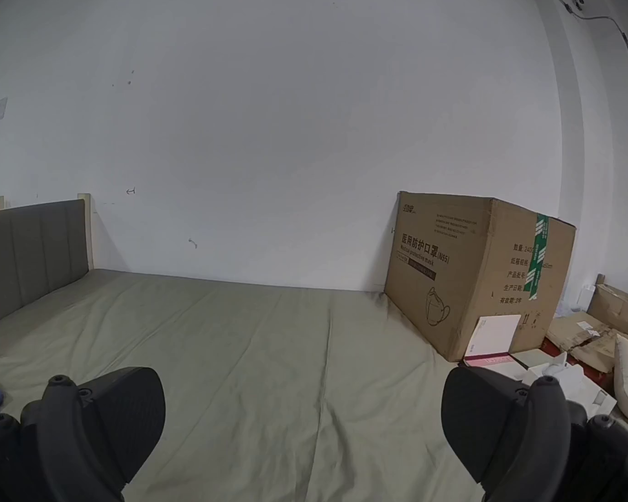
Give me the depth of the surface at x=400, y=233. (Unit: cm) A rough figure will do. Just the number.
114
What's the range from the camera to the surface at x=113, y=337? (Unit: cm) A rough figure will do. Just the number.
55
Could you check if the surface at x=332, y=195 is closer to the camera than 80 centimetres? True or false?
false
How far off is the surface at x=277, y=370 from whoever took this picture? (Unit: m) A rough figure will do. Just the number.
0.58
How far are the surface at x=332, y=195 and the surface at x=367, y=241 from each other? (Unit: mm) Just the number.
269
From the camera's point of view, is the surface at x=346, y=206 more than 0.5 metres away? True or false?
true
